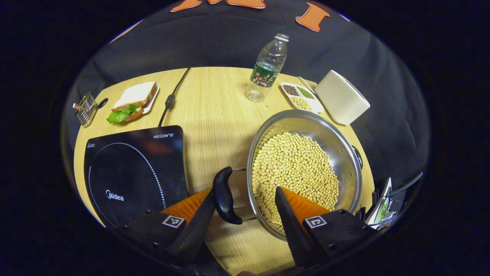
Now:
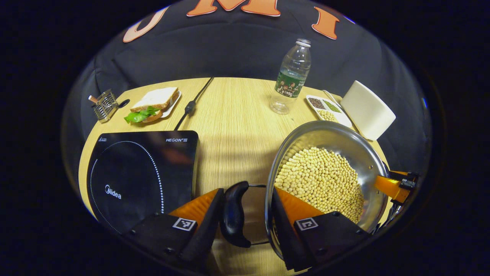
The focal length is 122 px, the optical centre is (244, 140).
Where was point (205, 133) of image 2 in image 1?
[186, 125]
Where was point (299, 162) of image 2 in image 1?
[274, 146]
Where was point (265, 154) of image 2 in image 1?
[243, 139]
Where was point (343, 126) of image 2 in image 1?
[314, 113]
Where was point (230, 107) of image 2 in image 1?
[207, 98]
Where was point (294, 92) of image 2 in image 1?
[269, 82]
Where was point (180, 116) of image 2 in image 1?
[160, 110]
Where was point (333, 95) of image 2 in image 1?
[308, 81]
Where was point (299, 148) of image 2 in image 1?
[273, 134]
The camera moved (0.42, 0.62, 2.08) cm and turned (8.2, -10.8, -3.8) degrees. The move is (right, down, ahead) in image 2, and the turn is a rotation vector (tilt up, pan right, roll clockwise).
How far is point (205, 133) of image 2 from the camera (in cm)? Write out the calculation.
Match in image 1: (186, 125)
Lens distortion: too large to triangulate
Depth by eye ≈ 19.8 cm
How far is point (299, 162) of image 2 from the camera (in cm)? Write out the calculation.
Match in image 1: (274, 146)
Lens distortion: too large to triangulate
Depth by eye ≈ 17.1 cm
